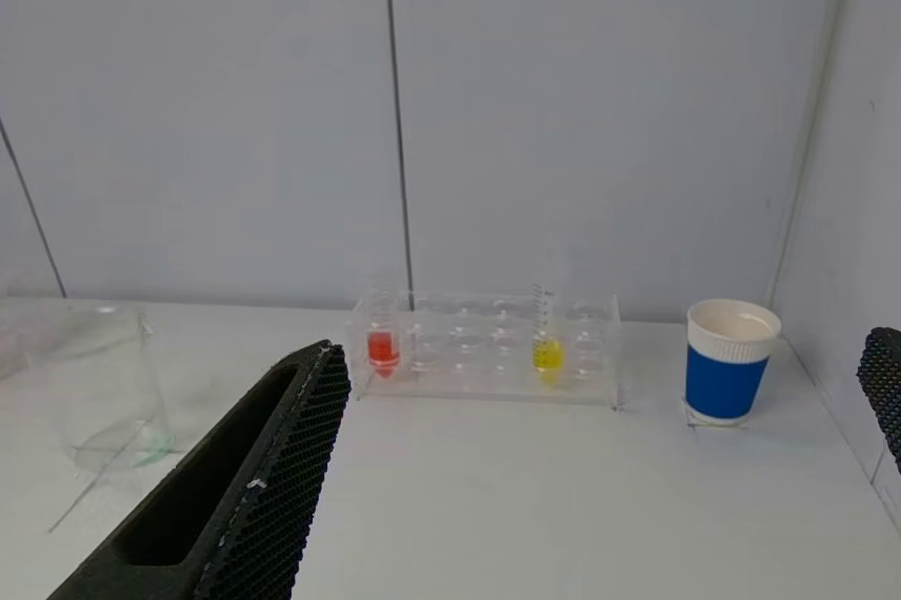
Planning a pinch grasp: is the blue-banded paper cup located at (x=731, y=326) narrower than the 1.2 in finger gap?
Nope.

